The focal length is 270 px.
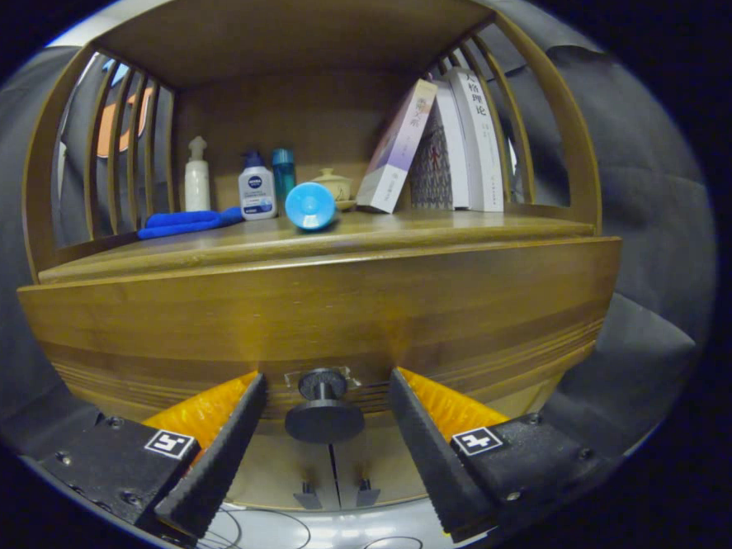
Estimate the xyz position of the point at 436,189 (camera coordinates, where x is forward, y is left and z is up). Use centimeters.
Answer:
(37.7, -11.0, 14.6)

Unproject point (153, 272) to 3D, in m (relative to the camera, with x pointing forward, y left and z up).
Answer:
(0.108, 0.111, 0.001)

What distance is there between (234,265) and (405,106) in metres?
0.341

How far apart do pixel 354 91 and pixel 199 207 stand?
0.389 metres

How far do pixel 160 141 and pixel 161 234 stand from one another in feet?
0.802

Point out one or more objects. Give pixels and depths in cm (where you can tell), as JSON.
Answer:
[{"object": "teal bottle", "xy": [284, 172], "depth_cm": 40.1}, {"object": "countertop", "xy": [451, 226]}, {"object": "small lidded pot", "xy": [333, 185]}, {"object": "white pump bottle", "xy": [196, 177], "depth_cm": 35.1}, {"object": "blue cloth", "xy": [187, 222], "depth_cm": 29.2}, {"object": "dark round drawer knob", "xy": [324, 412]}]

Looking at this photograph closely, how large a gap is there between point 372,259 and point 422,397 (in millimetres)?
81

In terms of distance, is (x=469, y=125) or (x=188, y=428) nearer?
(x=188, y=428)

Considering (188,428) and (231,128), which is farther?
(231,128)

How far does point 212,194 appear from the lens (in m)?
0.407

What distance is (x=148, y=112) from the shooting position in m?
0.232

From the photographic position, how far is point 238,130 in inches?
14.91

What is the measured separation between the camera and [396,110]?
0.355m

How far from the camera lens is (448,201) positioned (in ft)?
1.134

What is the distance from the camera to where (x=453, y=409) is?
0.326ft

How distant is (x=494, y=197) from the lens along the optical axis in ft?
1.020

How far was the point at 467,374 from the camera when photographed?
161mm

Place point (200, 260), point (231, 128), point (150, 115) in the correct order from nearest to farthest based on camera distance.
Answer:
point (200, 260) → point (150, 115) → point (231, 128)
